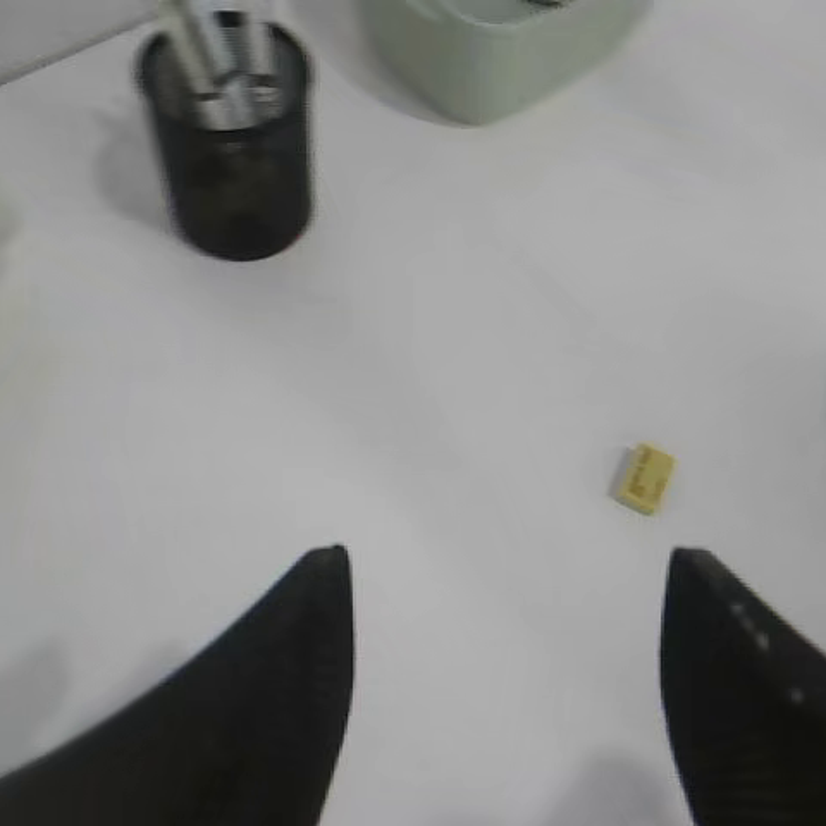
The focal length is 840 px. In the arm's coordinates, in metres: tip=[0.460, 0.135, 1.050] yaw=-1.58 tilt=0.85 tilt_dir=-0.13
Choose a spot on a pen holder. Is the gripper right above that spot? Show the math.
Pen holder: at (238, 181)
Spot straight below the gripper: (404, 757)
Gap right in the picture ≈ -0.099 m
Gap up in the picture ≈ 0.256 m
Picture right, in the arm's axes = (cos(yaw), sin(yaw)) = (cos(-1.58), sin(-1.58)) = (-0.009, -1.000)
Picture up, in the arm's axes = (-sin(yaw), cos(yaw)) = (1.000, -0.009)
Move = gap right × picture right + gap up × picture up = -0.099 × (-0.009, -1.000) + 0.256 × (1.000, -0.009) = (0.257, 0.097) m
Target = tip + move = (0.460, 0.135) + (0.257, 0.097) = (0.717, 0.232) m
Length of the move = √(0.257² + 0.097²) = 0.275 m
Lined up (within 0.02 m)? 0.275 ≥ 0.02, so no
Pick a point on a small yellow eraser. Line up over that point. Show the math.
Small yellow eraser: at (644, 482)
Spot straight below the gripper: (404, 757)
Gap right in the picture ≈ 0.116 m
Gap up in the picture ≈ 0.130 m
Picture right, in the arm's axes = (cos(yaw), sin(yaw)) = (cos(-1.58), sin(-1.58)) = (-0.009, -1.000)
Picture up, in the arm's axes = (-sin(yaw), cos(yaw)) = (1.000, -0.009)
Move = gap right × picture right + gap up × picture up = 0.116 × (-0.009, -1.000) + 0.130 × (1.000, -0.009) = (0.129, -0.117) m
Target = tip + move = (0.460, 0.135) + (0.129, -0.117) = (0.589, 0.018) m
Length of the move = √(0.129² + (-0.117)²) = 0.174 m
Lined up before moving (within 0.02 m)? 0.174 ≥ 0.02, so no
